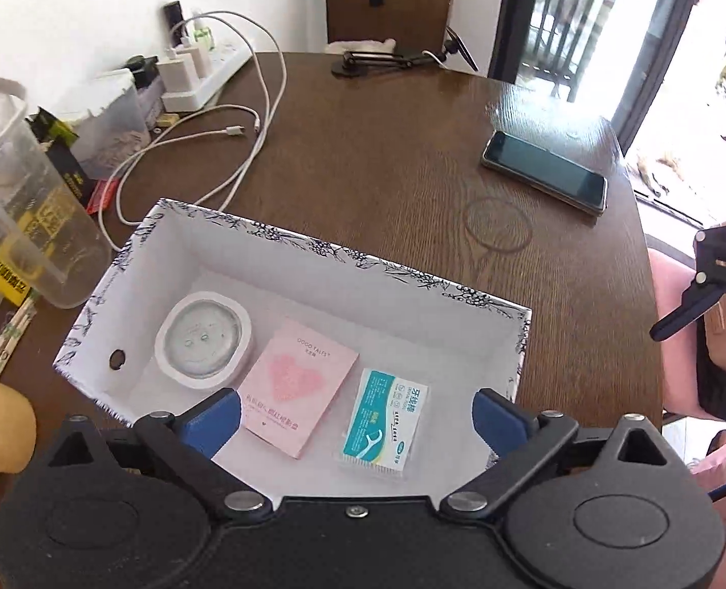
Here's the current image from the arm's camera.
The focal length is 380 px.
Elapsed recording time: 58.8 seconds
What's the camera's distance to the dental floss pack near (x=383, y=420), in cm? 25.1
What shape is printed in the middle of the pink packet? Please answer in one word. Heart
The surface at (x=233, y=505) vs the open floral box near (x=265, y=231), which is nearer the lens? surface at (x=233, y=505)
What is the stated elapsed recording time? 58.8 seconds
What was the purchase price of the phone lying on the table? The price of the phone cannot be determined from the photo.
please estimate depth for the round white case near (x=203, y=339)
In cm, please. 27.2
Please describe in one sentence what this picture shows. A gripper is positioned over an open white box holding a few small items on a dark wooden table, with a phone, white cables and other belongings nearby.
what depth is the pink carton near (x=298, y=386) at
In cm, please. 26.6
